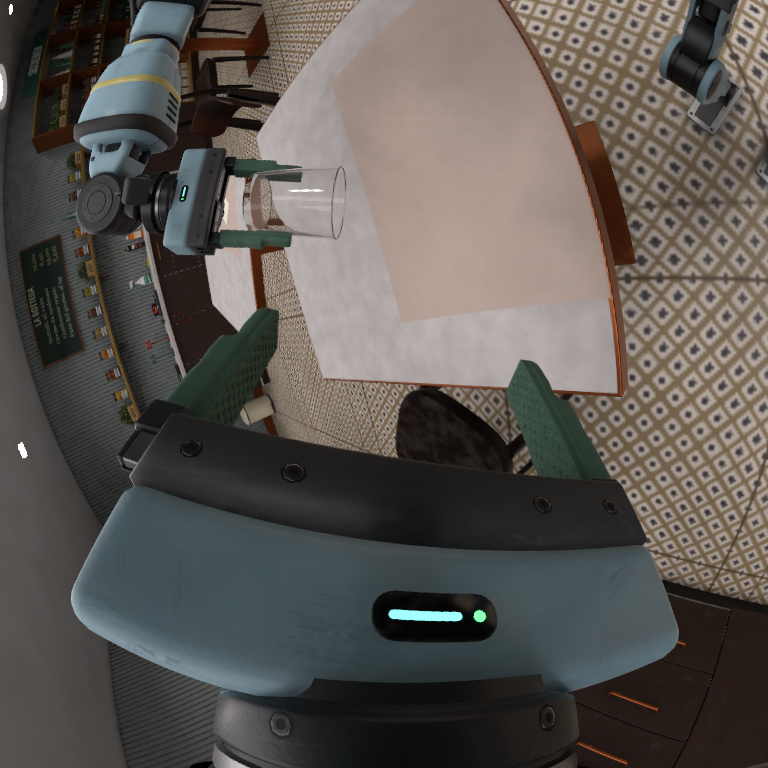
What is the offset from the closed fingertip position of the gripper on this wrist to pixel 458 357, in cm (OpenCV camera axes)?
(9.0, -2.0, 28.6)

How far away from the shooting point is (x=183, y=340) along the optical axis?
2888 mm

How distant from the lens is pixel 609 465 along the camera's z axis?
1031mm

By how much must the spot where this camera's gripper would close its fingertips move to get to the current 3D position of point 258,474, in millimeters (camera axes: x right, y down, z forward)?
(-30, 30, -95)

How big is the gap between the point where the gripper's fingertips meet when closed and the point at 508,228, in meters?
0.25

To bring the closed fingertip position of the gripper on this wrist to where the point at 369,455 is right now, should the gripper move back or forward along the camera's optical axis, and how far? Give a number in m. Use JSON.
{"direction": "back", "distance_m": 0.085}

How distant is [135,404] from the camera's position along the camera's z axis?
2.87 metres

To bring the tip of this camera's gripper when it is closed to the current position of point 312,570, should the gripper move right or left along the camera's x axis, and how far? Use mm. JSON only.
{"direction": "left", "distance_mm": 18}

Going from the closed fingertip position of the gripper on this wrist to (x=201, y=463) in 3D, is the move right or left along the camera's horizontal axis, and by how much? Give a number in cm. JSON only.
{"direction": "left", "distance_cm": 4.1}

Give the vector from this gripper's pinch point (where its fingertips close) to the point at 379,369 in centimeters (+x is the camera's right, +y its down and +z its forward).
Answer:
(-1.5, -1.1, 43.4)

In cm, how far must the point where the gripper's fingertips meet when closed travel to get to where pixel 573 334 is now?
24.0

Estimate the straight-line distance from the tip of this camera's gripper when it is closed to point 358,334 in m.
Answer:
0.45

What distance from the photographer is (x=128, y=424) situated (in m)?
3.00

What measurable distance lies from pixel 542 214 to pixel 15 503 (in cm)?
302.1

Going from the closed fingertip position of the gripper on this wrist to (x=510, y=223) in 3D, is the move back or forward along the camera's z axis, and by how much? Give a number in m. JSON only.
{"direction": "forward", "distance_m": 0.157}

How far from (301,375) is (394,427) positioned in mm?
1158

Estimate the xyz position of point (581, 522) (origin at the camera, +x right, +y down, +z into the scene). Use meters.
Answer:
(0.042, 0.029, 0.060)

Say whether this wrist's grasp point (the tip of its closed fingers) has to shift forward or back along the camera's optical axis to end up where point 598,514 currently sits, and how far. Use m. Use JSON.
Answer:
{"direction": "back", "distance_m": 0.089}

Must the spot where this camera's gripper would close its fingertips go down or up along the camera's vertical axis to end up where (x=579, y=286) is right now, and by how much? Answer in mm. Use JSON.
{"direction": "up", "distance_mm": 79}

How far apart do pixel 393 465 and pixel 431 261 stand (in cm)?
38.9
